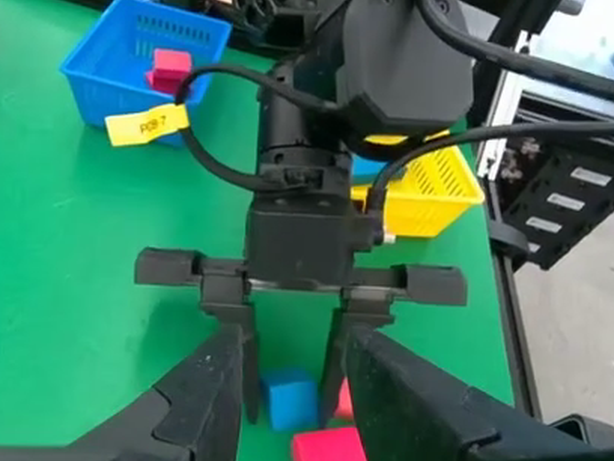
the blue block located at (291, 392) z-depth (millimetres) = 286
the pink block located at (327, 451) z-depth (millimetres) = 277
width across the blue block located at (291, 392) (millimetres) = 31
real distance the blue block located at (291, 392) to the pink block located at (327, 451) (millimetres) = 38
